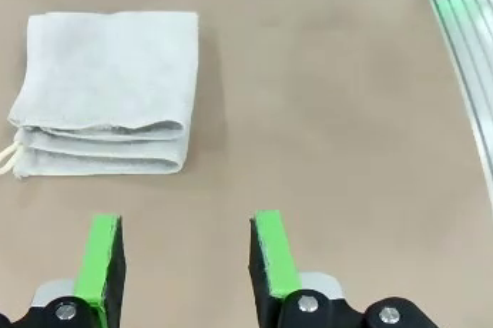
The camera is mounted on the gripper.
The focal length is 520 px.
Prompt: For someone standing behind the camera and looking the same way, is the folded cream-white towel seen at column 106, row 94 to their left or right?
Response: left

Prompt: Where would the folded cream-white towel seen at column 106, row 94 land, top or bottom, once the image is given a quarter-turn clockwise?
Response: top

